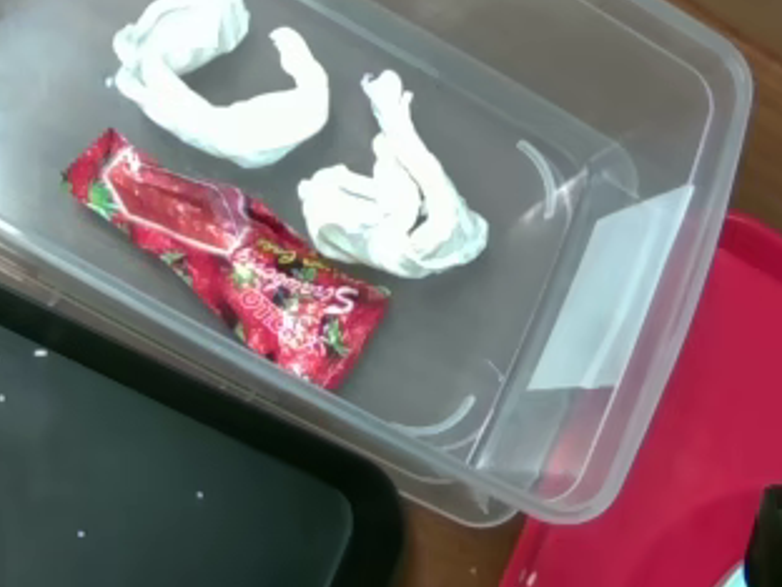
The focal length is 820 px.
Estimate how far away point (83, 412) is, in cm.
30.8
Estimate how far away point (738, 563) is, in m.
0.350
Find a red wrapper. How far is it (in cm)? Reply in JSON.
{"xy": [294, 304], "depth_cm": 32.2}
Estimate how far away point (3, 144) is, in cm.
32.7
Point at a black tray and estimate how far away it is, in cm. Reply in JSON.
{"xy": [189, 528], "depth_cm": 30.6}
